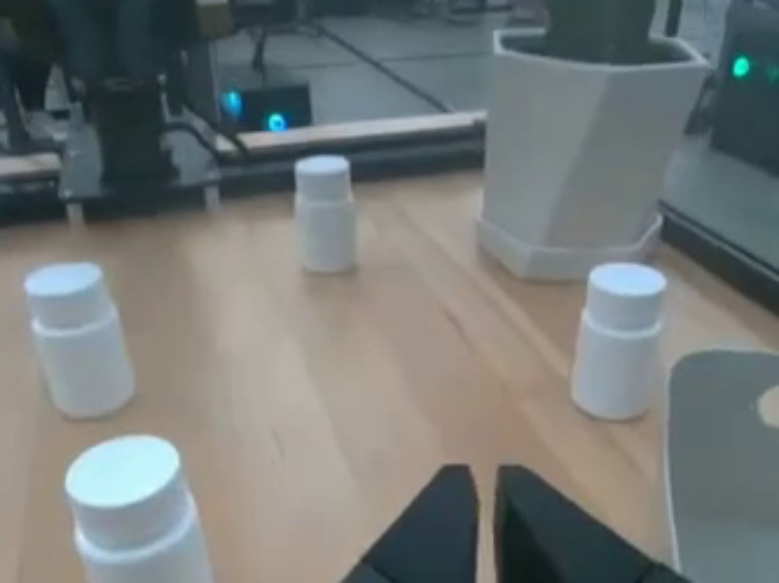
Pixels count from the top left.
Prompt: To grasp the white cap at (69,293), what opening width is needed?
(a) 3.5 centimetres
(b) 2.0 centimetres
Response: a

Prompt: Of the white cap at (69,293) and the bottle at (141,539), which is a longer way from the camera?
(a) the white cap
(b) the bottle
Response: a

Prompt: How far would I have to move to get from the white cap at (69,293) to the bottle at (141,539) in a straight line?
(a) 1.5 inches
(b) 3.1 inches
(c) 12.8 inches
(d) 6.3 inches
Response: d

